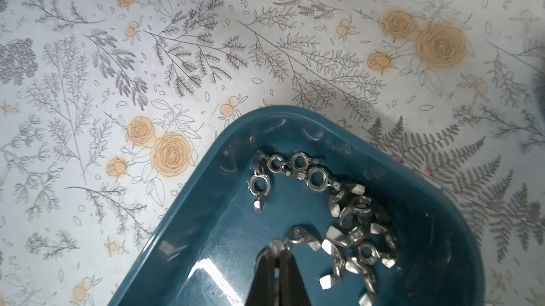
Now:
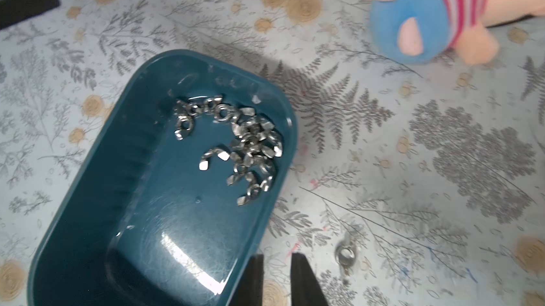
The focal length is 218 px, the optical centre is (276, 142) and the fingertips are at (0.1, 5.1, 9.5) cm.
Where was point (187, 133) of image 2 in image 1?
[264, 198]
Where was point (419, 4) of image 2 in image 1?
out of view
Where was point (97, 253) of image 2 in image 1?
out of view
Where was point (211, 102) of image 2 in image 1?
[302, 159]
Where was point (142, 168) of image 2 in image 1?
[202, 237]
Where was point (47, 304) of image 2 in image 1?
out of view
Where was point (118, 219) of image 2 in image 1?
[162, 302]
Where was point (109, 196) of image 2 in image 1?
[161, 280]
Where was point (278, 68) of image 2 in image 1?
[396, 128]
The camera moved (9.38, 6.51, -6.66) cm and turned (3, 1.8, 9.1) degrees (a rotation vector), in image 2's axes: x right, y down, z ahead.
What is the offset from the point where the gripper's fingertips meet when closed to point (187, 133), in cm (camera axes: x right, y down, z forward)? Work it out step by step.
In image 1: (264, 198)
Lens distortion: small
Corrected for the turn = (264, 198) rotated by (-3, -1.8, -9.1) degrees = (267, 212)
Parallax in x = 267 - 187 = 80 px
Pixels from centre = 267 - 276 = -9 px
Depth = (focal length * move right - pixels from centre * move ahead) / parallax = (218 * 9.38 - (-9) * (-6.66)) / 80 = (2044.84 - 59.94) / 80 = 1984.9 / 80 = 24.8 cm
Right of the camera = (x - centre x) * depth / focal length = (187 - 276) * 24.8 / 218 = -10.1 cm
Down from the camera = (y - centre y) * depth / focal length = (133 - 142) * 24.8 / 218 = -1.0 cm
Offset = (right, down, depth) - fingertips = (-10.1, -1.0, 24.8) - (0.1, 5.1, 9.5) = (-10.2, -6.1, 15.3) cm
Between the fingers? no
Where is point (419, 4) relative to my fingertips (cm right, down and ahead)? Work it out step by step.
In image 1: out of view, so can't triangulate
Depth ≈ 18.6 cm
Right of the camera ≈ 12.2 cm
Down from the camera ≈ -11.0 cm
Offset = (right, down, depth) - fingertips = (12.2, -11.0, 18.6) - (0.1, 5.1, 9.5) = (12.1, -16.1, 9.1) cm
Between the fingers? no
